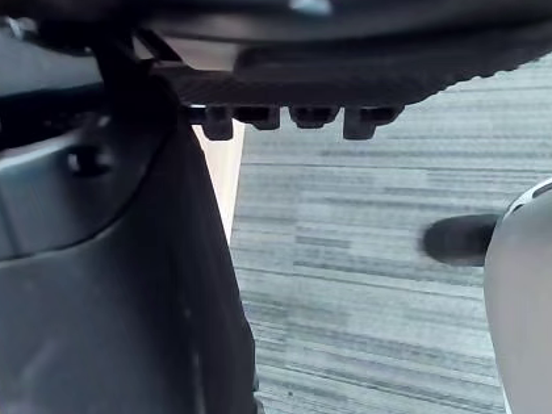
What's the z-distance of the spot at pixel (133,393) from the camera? It's 6 cm away.
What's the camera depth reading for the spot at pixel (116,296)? It's about 5 cm away.
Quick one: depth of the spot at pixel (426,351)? Depth: 59 cm.
